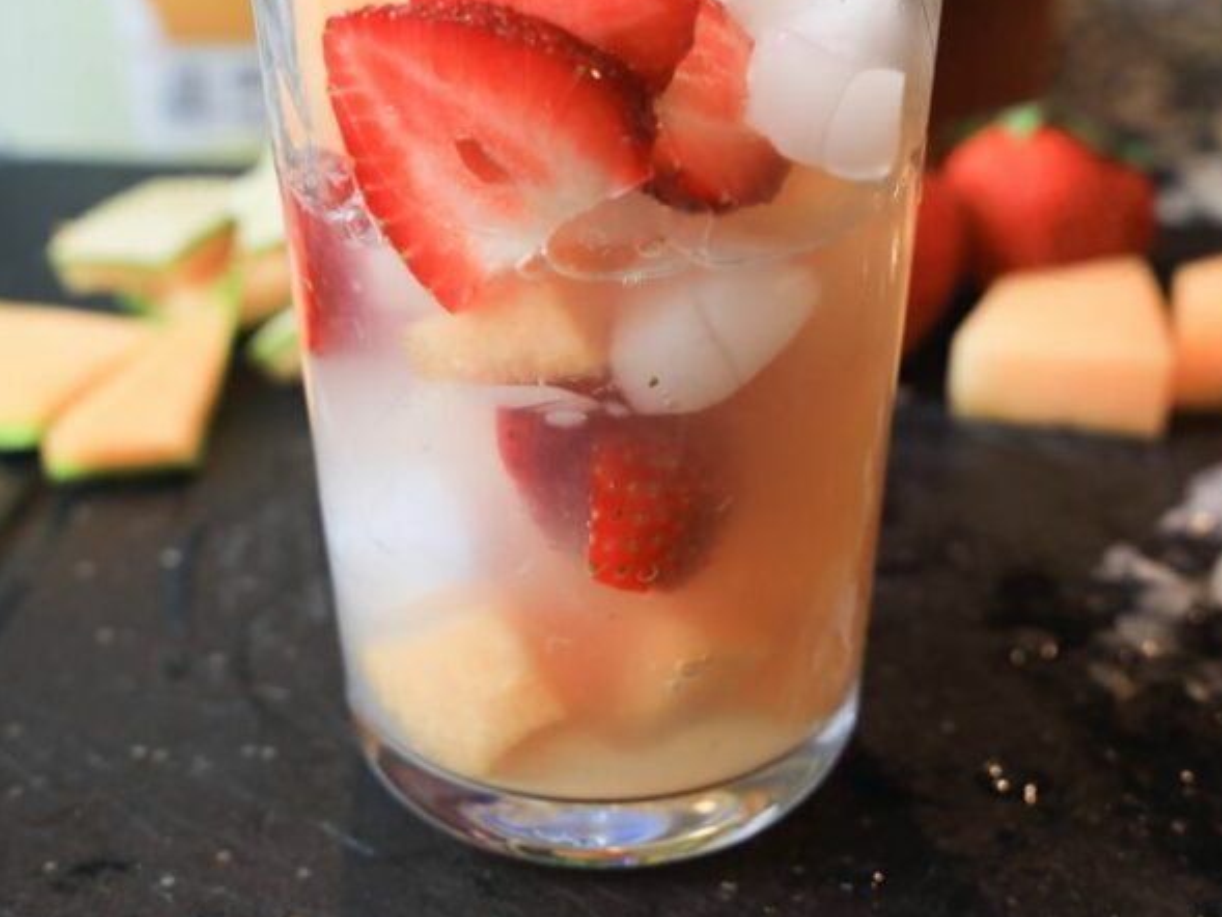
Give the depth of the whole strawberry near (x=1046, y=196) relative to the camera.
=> Approx. 0.478 meters.
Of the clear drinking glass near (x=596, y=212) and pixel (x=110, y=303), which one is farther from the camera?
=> Pixel (x=110, y=303).
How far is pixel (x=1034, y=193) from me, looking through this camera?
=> Approx. 0.478 meters.
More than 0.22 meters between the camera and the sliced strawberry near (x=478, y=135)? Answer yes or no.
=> Yes.
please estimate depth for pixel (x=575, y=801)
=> Approx. 0.370 meters.
